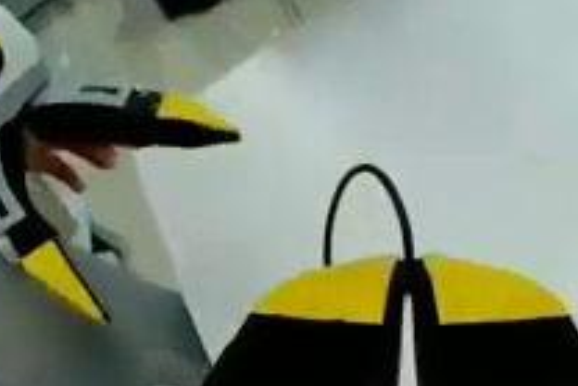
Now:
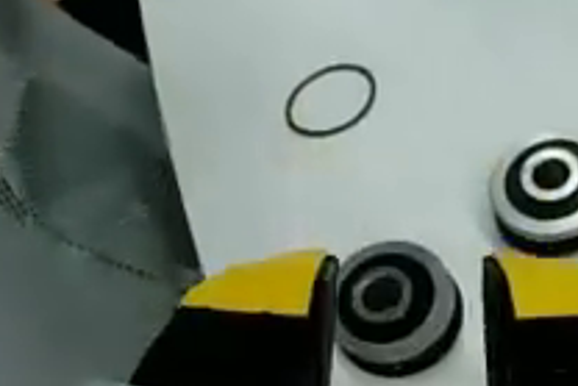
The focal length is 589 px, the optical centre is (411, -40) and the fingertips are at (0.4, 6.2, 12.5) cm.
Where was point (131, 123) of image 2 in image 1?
[175, 350]
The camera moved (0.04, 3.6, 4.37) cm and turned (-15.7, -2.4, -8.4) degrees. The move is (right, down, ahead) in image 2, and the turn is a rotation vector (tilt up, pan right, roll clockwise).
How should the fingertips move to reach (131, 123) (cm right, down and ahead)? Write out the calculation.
Match in image 1: (175, 350)
Lens distortion: too large to triangulate
Depth ~ 30.6 cm
Right of the camera ~ -16.2 cm
Down from the camera ~ 9.5 cm
Offset = (right, down, depth) - fingertips = (-16.2, 9.5, 30.6) - (0.4, 6.2, 12.5) = (-16.6, 3.3, 18.1) cm
If I closed now, would that point be between the fingertips? no
